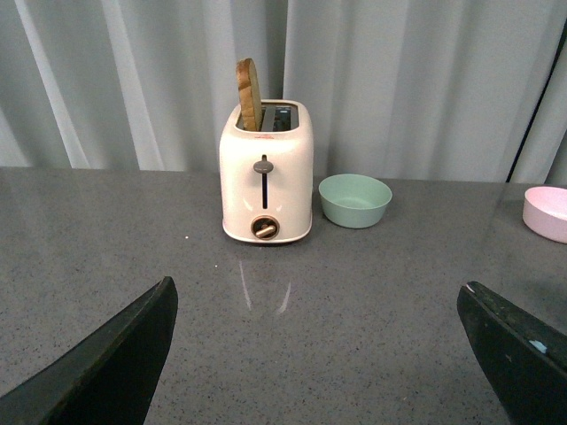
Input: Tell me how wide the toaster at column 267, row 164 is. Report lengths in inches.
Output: I'd put it at 4.9 in.
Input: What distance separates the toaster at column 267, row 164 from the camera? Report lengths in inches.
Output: That's 17.1 in.
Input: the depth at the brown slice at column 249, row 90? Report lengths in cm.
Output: Approximately 48.0 cm.
